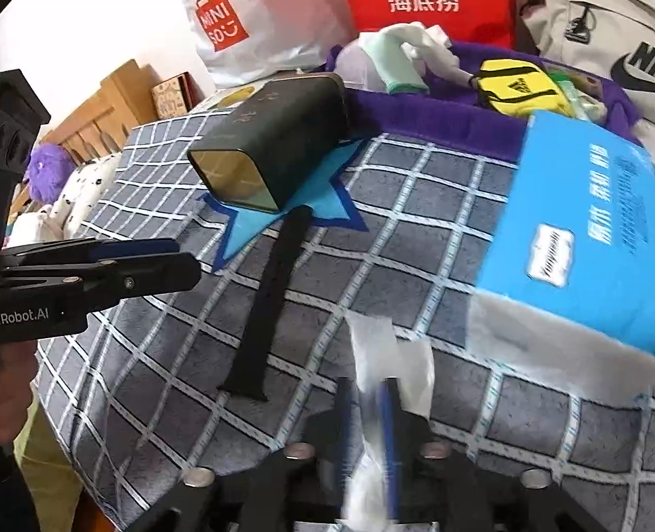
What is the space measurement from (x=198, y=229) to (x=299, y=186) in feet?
0.305

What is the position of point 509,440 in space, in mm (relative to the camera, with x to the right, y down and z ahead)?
(78, 75, 110)

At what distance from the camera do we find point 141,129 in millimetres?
453

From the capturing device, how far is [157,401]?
171 mm

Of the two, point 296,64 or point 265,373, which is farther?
point 296,64

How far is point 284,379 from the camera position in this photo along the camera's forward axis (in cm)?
16.0

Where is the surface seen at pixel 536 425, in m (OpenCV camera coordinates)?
(0.091, 0.069, 0.108)

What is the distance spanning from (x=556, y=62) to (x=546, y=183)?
29.2cm

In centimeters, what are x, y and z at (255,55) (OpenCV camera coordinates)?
(-11.8, -32.2, 41.4)

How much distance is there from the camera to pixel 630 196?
0.100m

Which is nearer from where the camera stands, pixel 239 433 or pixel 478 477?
pixel 478 477

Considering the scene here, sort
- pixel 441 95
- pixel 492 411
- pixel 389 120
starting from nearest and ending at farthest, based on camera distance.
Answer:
pixel 492 411, pixel 389 120, pixel 441 95

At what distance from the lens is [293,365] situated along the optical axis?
0.534 ft

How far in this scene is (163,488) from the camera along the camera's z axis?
0.446 feet

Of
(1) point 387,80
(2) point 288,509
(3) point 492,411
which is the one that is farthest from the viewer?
(1) point 387,80

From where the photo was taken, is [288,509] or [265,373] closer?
[288,509]

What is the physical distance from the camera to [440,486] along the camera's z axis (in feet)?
0.187

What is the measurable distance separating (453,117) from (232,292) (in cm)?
20.2

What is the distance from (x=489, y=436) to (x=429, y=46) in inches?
12.27

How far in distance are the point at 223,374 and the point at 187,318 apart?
5.4 cm

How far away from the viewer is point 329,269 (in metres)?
0.194

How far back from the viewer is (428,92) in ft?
0.886

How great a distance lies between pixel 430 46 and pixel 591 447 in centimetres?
32.7
